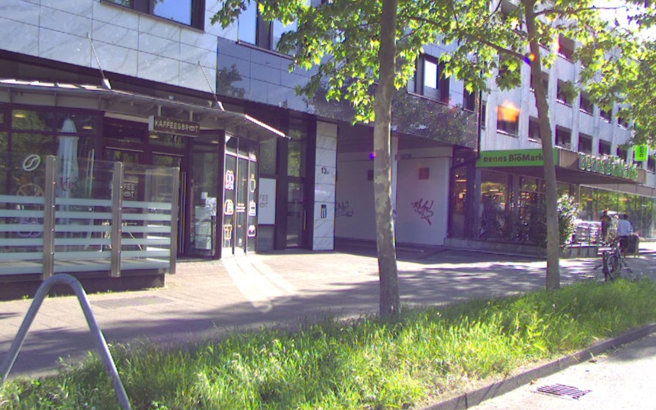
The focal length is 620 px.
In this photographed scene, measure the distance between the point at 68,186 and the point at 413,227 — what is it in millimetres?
18845

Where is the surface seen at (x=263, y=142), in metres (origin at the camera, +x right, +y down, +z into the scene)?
(-2.15, -1.97, 20.41)

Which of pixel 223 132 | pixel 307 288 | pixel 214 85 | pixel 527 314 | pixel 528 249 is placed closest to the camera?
pixel 527 314

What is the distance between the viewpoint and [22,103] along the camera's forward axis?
1176 cm

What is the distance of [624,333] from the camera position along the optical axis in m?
8.55

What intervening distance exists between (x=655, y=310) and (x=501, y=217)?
16269mm

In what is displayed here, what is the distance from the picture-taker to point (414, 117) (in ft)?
76.3

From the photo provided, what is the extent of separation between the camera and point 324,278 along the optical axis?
1284 centimetres

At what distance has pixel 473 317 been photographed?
7581 millimetres

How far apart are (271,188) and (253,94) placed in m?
3.49

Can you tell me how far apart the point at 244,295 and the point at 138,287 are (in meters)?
1.82

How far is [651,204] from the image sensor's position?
48.0m

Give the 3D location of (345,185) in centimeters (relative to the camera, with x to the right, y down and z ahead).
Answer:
(81, -94, 3105)

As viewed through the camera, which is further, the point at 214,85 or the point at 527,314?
the point at 214,85

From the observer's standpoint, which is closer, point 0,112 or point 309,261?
point 0,112

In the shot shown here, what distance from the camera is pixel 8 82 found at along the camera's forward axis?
36.6 feet

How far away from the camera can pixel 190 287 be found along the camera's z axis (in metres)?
10.6

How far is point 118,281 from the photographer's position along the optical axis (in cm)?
1000

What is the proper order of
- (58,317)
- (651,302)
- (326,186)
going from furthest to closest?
(326,186) > (651,302) > (58,317)

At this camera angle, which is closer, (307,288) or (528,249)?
(307,288)

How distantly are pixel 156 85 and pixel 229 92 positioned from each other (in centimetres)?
192

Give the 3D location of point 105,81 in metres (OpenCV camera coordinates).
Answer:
(-4.57, -2.46, 12.46)

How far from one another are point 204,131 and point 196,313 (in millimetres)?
7681
